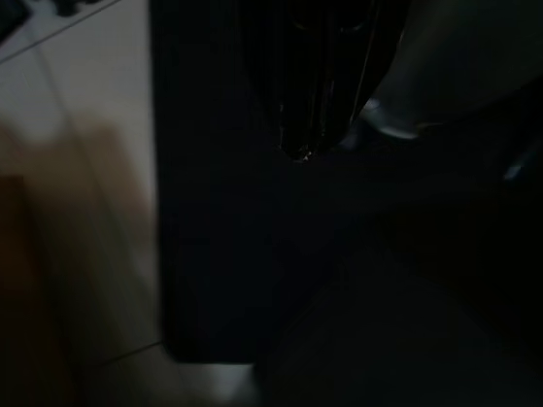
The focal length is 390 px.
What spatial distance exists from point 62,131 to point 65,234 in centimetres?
19.5

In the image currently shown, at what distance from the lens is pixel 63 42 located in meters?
0.646

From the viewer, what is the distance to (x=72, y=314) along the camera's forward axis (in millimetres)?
763

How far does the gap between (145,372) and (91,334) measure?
13.1 cm

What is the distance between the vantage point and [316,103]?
0.269 ft

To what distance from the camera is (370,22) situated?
0.219ft

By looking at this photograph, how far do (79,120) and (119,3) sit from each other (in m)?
0.208

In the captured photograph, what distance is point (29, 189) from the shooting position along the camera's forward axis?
2.354ft

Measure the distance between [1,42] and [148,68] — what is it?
0.262m

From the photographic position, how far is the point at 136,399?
0.763 metres

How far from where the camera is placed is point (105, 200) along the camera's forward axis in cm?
68.7

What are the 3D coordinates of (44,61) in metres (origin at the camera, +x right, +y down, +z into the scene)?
(-0.388, -0.242, 0.653)

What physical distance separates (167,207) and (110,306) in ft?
0.817

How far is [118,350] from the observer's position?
75.5 centimetres

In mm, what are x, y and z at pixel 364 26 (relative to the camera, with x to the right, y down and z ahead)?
(16, -31, 67)

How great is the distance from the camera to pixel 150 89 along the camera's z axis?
2.099 ft

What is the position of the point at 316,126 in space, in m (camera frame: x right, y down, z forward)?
(0.010, -0.018, 0.090)

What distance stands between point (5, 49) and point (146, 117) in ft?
0.914
